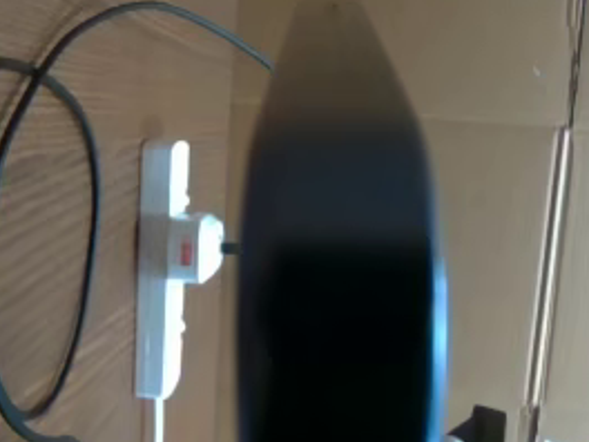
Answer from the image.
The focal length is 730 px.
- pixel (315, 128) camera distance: 66 mm
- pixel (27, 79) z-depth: 351 mm
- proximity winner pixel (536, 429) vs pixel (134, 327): Pixel (134, 327)
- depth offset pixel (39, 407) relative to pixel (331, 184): 338 mm
